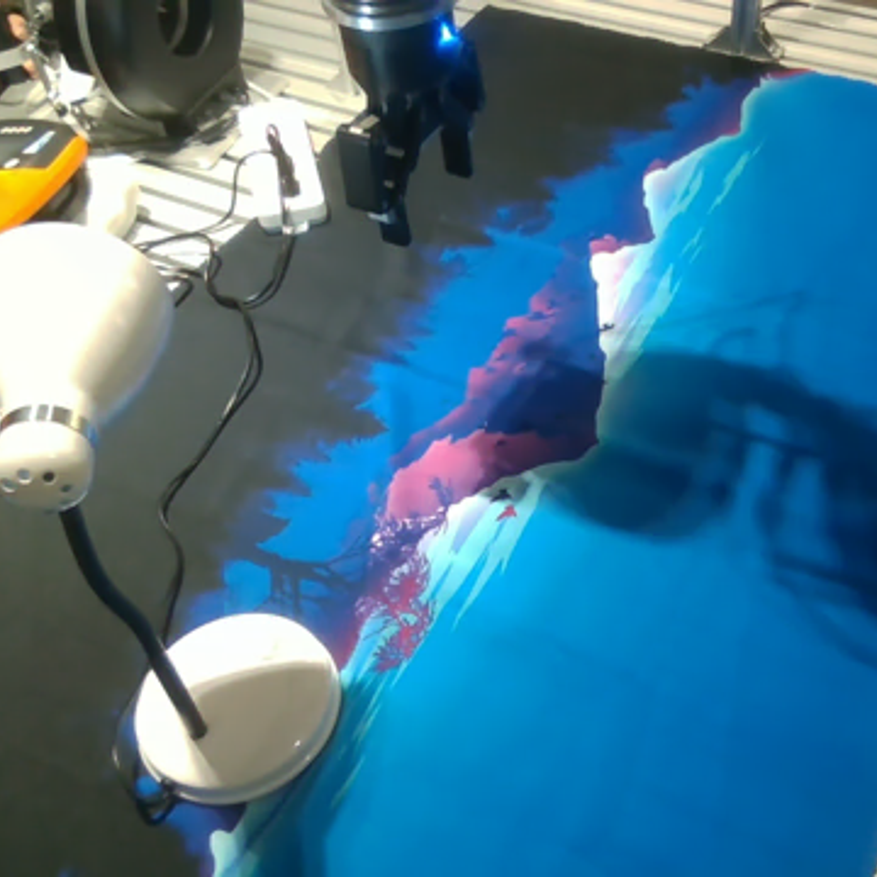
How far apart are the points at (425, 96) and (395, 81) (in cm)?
4.6
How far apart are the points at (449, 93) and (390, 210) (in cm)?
8.9
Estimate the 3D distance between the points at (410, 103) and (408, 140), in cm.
2.4
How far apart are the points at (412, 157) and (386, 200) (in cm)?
3.5
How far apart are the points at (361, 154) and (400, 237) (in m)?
0.084
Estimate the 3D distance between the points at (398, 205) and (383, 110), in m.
0.066
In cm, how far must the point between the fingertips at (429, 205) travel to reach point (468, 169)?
4.5
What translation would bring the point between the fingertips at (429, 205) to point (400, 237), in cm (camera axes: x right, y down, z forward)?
-1.6, 3.0, -3.6
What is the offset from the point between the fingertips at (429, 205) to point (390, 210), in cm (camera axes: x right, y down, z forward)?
-1.9, 1.6, -5.9
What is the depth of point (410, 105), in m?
0.746
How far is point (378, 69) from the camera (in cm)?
70.9
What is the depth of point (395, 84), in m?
0.715
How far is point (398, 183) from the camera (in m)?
0.760
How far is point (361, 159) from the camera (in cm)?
72.6
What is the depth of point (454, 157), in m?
0.846
